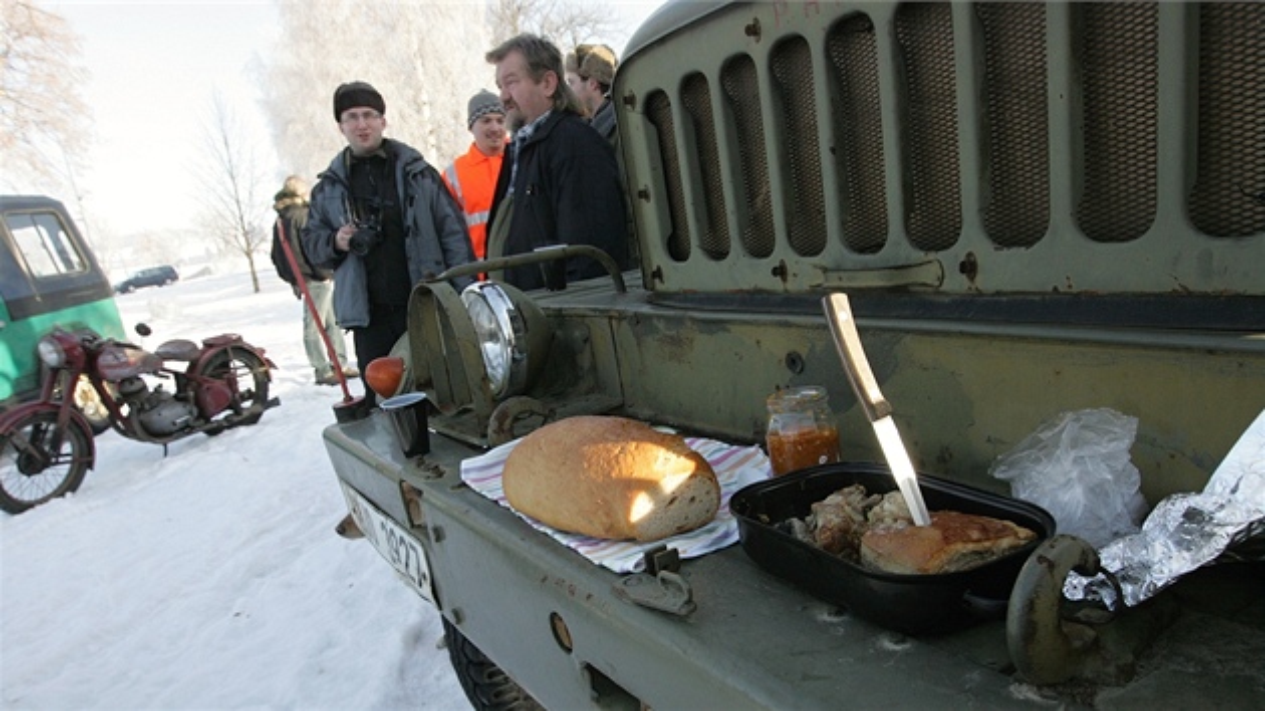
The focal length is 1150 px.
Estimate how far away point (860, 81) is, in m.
1.51
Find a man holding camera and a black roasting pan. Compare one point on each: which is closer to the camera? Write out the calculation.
Man holding camera: at (380, 223), depth ≈ 381.8 cm
Black roasting pan: at (882, 587), depth ≈ 116.7 cm
Comparison: 116.7 < 381.8
Closer to the camera: black roasting pan
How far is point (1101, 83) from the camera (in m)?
1.27
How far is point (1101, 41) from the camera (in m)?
1.26
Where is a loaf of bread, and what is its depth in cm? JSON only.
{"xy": [611, 479], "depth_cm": 149.7}
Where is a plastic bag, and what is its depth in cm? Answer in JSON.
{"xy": [1079, 475], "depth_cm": 122.8}
